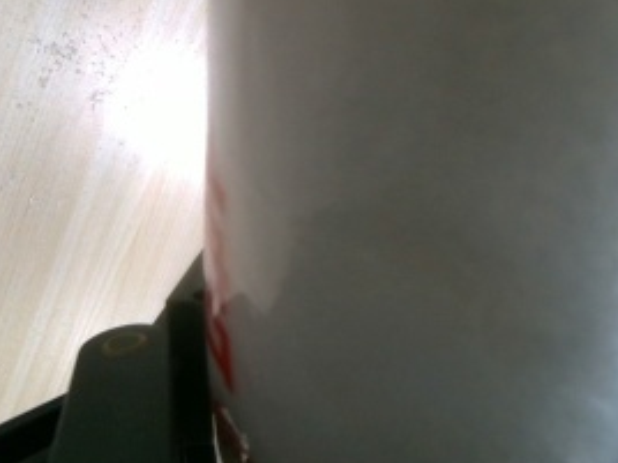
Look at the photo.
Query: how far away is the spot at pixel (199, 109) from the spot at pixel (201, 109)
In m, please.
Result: About 0.003m, straight-line.
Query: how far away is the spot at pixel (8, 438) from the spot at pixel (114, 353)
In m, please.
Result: About 0.015m, straight-line.
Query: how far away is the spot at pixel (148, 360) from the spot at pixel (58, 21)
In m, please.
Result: About 0.154m, straight-line.
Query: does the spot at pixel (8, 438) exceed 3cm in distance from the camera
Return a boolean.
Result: true
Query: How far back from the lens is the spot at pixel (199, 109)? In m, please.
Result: The spot at pixel (199, 109) sits about 0.311m away.
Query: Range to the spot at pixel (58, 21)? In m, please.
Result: The depth is 0.177m.
